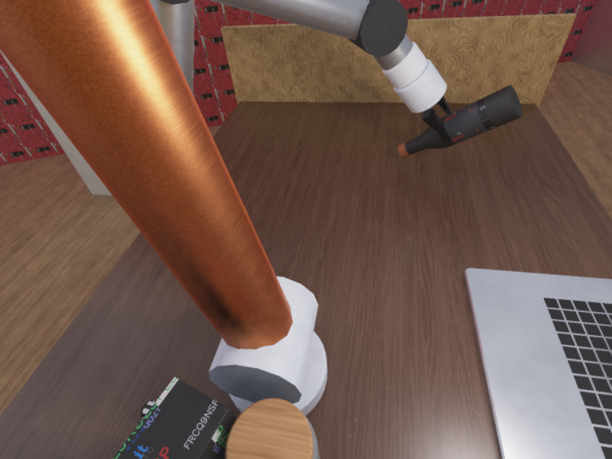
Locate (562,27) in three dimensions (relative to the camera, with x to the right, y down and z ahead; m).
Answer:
(0.625, -0.491, 0.824)

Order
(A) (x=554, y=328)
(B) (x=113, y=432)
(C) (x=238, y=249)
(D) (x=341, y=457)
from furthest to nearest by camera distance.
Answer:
(A) (x=554, y=328) > (B) (x=113, y=432) > (D) (x=341, y=457) > (C) (x=238, y=249)

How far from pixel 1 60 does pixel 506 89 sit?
2.432 metres

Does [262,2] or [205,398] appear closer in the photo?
[205,398]

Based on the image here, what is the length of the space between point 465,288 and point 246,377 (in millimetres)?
367

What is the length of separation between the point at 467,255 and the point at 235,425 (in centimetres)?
46.5

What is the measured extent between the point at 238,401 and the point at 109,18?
0.387 m

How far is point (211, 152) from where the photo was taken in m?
0.226

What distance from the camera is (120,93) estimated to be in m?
0.171

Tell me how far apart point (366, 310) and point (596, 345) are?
29.5 centimetres

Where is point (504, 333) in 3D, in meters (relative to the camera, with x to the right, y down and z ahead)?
(0.270, 0.141, 0.460)

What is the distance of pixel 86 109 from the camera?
17.1cm

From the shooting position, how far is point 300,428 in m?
0.271

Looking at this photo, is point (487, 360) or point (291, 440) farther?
point (487, 360)

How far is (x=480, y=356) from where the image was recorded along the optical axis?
1.462ft

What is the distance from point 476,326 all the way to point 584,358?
0.124 m

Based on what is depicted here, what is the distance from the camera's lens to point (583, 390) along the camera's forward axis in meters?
0.402

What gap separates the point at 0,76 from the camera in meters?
1.864

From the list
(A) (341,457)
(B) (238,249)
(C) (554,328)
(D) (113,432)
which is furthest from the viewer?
(C) (554,328)

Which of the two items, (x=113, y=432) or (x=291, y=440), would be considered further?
(x=113, y=432)

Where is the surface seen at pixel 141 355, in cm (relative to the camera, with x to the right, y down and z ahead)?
(-23.7, 18.2, 49.0)

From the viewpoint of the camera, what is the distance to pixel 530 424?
381 millimetres

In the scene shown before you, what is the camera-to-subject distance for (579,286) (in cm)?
50.4
